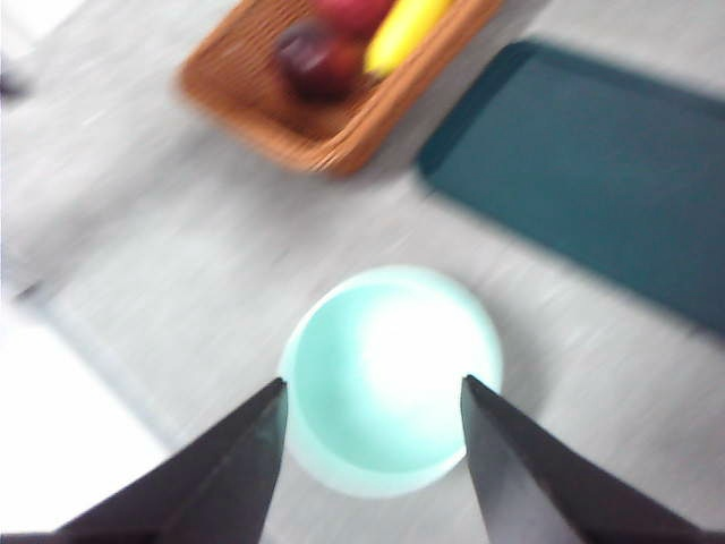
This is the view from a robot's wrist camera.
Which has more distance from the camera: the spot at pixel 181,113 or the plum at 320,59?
the spot at pixel 181,113
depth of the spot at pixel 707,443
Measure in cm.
26.8cm
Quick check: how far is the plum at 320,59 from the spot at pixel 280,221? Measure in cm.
12.9cm
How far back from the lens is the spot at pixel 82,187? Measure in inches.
19.4in
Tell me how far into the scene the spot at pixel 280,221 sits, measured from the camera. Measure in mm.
410mm
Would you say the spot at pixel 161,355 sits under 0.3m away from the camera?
no
